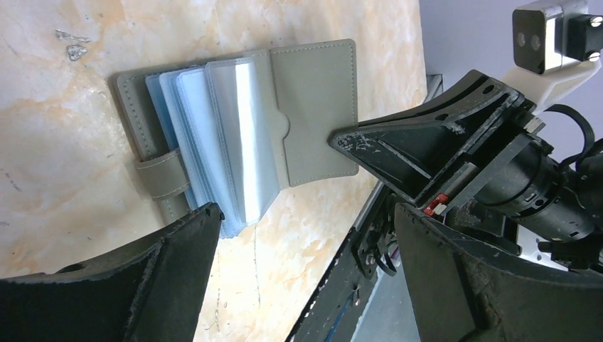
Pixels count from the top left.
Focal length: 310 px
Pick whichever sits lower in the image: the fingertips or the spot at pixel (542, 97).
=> The fingertips.
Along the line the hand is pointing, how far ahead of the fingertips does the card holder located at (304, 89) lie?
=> About 0.101 meters.
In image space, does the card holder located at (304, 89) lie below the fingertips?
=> No.
